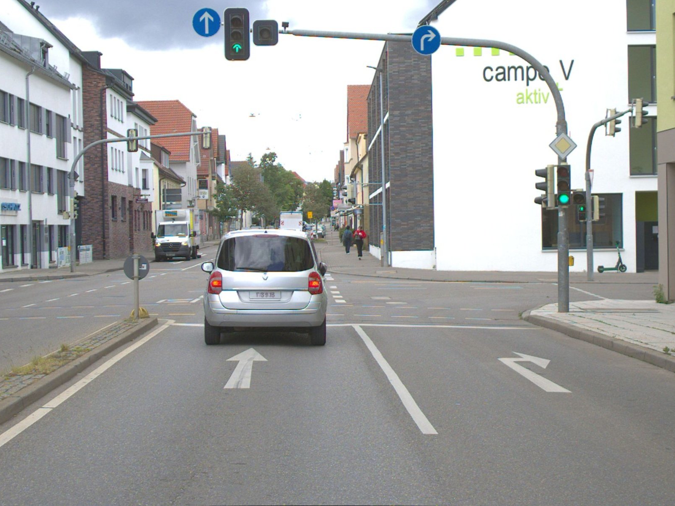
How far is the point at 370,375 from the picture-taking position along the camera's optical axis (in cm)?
1523

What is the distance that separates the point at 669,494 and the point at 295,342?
11681mm

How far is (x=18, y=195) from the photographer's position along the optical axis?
59906 millimetres

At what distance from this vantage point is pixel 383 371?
51.7ft

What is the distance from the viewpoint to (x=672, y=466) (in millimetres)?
9642

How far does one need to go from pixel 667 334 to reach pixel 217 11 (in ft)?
41.3

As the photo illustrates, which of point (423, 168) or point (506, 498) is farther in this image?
point (423, 168)

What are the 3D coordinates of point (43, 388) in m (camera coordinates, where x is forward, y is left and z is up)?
(12.69, 2.59, -1.19)

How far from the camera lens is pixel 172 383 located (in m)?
14.5

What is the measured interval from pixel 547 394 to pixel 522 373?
205 cm

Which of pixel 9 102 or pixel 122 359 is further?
pixel 9 102

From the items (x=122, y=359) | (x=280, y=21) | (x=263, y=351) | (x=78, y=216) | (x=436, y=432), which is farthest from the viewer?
(x=78, y=216)

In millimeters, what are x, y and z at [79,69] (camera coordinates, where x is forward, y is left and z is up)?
(75758, 13557, 9596)

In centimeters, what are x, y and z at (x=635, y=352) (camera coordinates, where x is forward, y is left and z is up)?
(1879, -385, -128)

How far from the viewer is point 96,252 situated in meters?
72.0

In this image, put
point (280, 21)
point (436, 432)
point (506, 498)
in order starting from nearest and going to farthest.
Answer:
point (506, 498), point (436, 432), point (280, 21)

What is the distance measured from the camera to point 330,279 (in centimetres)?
1890

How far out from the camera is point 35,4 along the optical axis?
75.7 metres

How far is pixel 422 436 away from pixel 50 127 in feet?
194

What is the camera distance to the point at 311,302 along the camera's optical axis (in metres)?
18.7

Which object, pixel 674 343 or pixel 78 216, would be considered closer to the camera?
pixel 674 343

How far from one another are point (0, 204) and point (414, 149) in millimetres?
16776

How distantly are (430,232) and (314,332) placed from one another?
3974 cm
